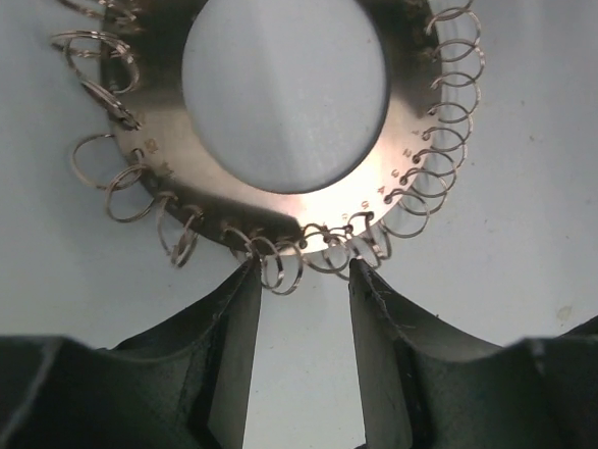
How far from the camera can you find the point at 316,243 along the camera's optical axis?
17.8 cm

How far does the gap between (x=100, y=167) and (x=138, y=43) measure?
0.150 feet

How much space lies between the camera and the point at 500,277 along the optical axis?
0.223m

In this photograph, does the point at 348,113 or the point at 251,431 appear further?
the point at 251,431

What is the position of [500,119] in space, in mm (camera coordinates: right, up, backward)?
(102, 53, -197)

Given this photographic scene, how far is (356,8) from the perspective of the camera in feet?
0.527

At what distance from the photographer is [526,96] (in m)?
0.199

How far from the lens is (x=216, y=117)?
0.153m

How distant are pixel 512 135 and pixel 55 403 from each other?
22.1 centimetres

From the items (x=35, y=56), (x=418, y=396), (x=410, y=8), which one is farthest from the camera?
(x=410, y=8)

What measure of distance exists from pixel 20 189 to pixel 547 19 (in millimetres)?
243

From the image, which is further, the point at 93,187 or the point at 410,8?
the point at 410,8

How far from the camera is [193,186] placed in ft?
0.510

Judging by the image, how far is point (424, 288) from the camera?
206mm

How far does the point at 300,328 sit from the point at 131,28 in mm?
139

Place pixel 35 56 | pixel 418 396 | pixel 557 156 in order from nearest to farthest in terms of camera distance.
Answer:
pixel 418 396 < pixel 35 56 < pixel 557 156

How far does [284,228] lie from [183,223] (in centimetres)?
4.2

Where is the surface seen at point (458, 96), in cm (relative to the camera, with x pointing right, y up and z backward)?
(7.6, 6.1, -18.6)

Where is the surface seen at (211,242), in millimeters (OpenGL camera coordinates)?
(-36, -7, -164)

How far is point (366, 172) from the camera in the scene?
178 millimetres

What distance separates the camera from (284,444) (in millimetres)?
201

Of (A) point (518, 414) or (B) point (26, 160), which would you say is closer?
(A) point (518, 414)
